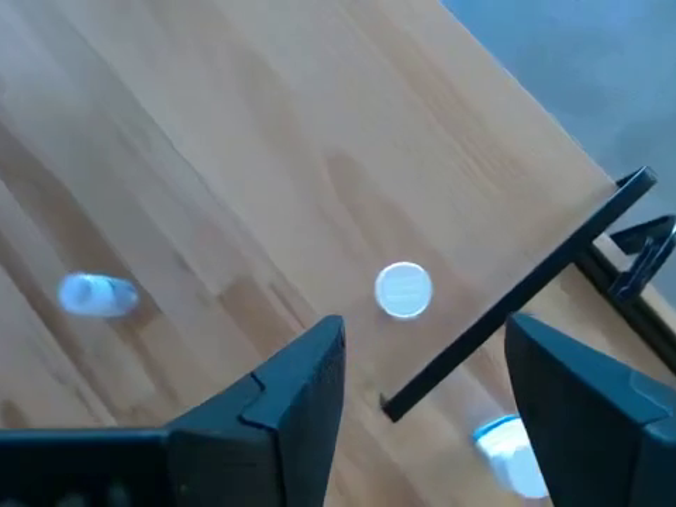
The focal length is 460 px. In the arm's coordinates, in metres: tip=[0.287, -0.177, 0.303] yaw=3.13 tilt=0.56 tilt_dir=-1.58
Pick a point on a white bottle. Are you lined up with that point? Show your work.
White bottle: at (93, 295)
Where the gripper would land: (407, 339)
Gap right in the image ≈ -0.243 m
Gap up in the image ≈ 0.034 m
Image right, in the arm's axes = (cos(yaw), sin(yaw)) = (cos(3.13), sin(3.13)) = (-1.000, 0.012)
Image up, in the arm's axes = (-sin(yaw), cos(yaw)) = (-0.012, -1.000)
Move = gap right × image right + gap up × image up = -0.243 × (-1.000, 0.012) + 0.034 × (-0.012, -1.000) = (0.243, -0.037) m
New position = tip + move = (0.287, -0.177) + (0.243, -0.037) = (0.530, -0.214) m
Length of the move = √(0.243² + (-0.037)²) = 0.246 m
Lined up (within 0.02 m)? 0.246 ≥ 0.02, so no
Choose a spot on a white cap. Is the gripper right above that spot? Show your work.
White cap: at (403, 288)
Where the gripper would land: (407, 339)
Gap right in the image ≈ -0.004 m
Gap up in the image ≈ 0.023 m
Image right, in the arm's axes = (cos(yaw), sin(yaw)) = (cos(3.13), sin(3.13)) = (-1.000, 0.012)
Image up, in the arm's axes = (-sin(yaw), cos(yaw)) = (-0.012, -1.000)
Move = gap right × image right + gap up × image up = -0.004 × (-1.000, 0.012) + 0.023 × (-0.012, -1.000) = (0.004, -0.023) m
New position = tip + move = (0.287, -0.177) + (0.004, -0.023) = (0.291, -0.200) m
Length of the move = √(0.004² + (-0.023)²) = 0.023 m
Lined up (within 0.02 m)? 0.023 ≥ 0.02, so no
